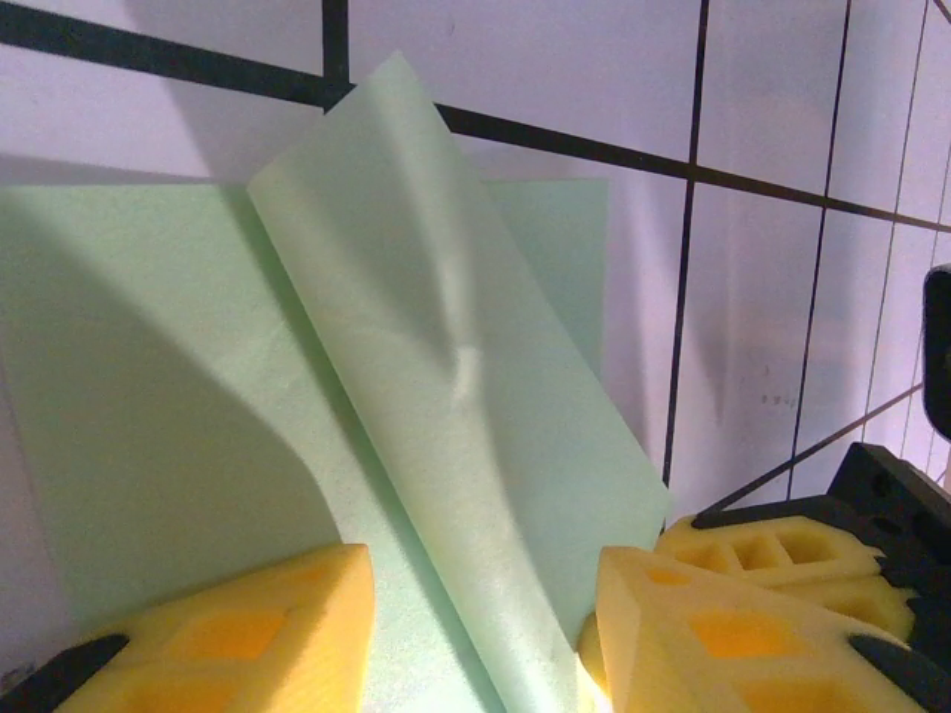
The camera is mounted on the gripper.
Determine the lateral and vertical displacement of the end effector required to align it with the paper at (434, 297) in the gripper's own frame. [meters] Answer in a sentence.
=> It's 0.007 m left and 0.040 m up in the gripper's frame.
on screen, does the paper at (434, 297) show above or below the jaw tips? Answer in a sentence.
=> The paper at (434, 297) appears above the jaw tips in the photo.
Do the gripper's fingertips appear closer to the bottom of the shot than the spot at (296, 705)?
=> No.
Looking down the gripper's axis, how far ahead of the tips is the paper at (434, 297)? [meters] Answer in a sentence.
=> Along the tool axis, the paper at (434, 297) sits beyond the tool tip by 0.018 m.
